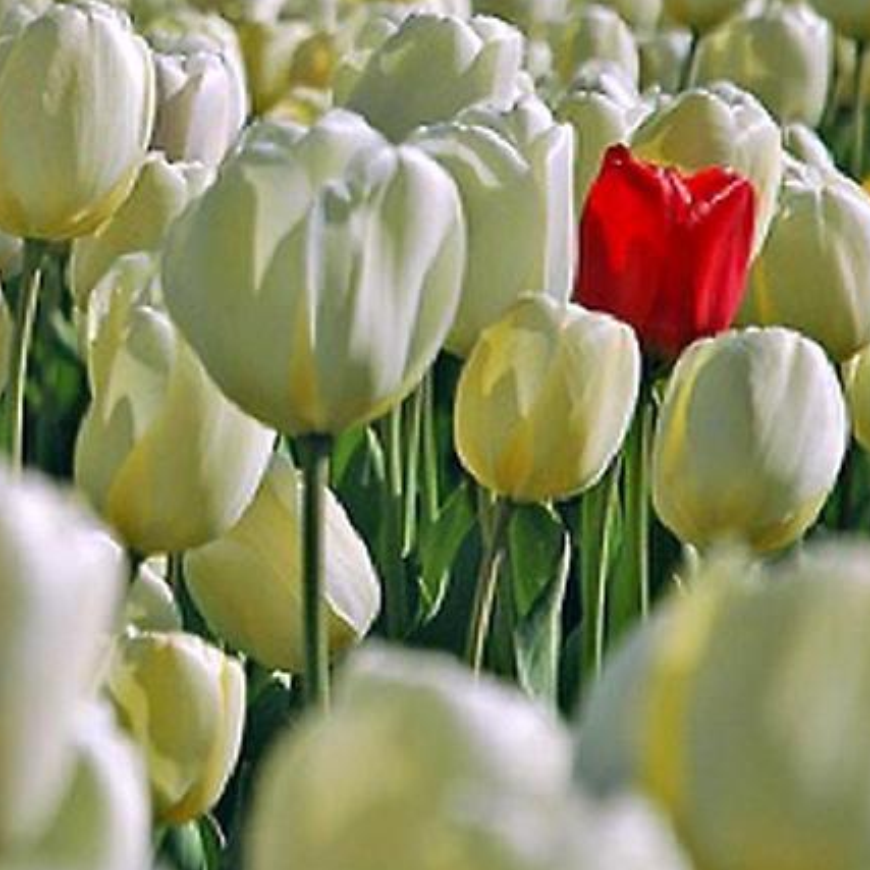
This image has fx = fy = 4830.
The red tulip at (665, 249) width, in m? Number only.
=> 0.05
